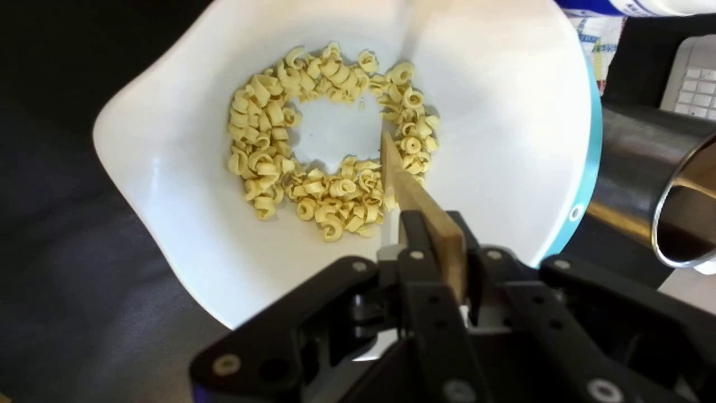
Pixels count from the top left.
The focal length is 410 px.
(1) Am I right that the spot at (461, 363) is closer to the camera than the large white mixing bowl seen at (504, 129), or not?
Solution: Yes.
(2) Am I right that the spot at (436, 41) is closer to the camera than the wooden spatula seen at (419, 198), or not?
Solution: No.
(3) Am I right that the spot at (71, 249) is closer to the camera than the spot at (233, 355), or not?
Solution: No.
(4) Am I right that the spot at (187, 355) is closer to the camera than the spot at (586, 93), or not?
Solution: No.
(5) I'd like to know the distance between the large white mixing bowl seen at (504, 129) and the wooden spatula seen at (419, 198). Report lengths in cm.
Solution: 19.4 centimeters.
